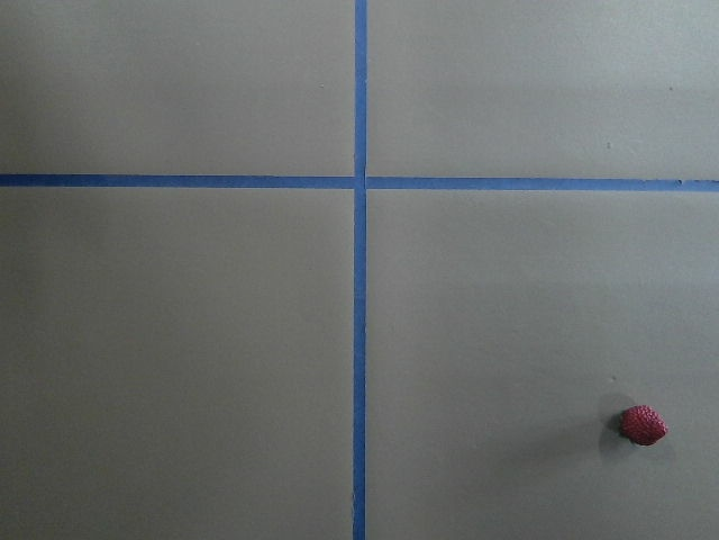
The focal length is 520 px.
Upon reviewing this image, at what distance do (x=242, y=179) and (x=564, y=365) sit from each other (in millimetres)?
300

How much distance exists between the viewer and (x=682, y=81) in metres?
0.434

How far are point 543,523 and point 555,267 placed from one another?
206mm

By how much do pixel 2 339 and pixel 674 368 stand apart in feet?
1.774

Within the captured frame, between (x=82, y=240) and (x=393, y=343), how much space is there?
0.860ft

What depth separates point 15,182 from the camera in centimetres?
41.7

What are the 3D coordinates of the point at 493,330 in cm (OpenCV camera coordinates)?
(10.8, 4.6, 42.2)

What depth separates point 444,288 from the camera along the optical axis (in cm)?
42.2

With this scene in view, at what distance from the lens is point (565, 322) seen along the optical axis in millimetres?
424

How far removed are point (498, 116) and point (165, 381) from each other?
343 mm

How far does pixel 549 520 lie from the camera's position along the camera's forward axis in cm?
41.8

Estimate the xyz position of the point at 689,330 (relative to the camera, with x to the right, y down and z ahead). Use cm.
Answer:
(26.9, 4.7, 42.7)

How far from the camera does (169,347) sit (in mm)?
416

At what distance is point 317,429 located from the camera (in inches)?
16.37

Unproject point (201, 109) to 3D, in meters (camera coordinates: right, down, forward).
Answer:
(-0.128, -0.132, 0.423)

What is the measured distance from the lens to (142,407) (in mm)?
413

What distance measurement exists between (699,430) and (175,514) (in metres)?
0.426

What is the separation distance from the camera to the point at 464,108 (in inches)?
16.87
